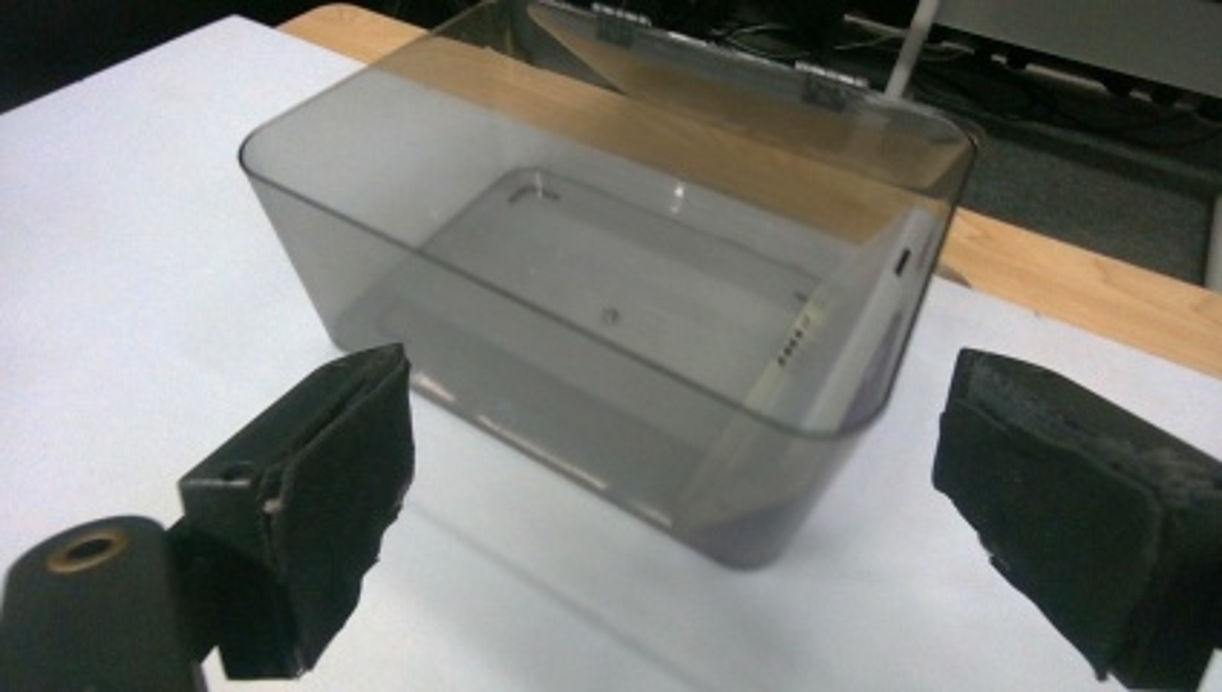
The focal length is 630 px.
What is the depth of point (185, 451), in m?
0.250
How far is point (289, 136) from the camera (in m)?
0.232
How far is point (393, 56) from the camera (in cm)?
25.9
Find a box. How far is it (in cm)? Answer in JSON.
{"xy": [626, 211], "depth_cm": 35.2}
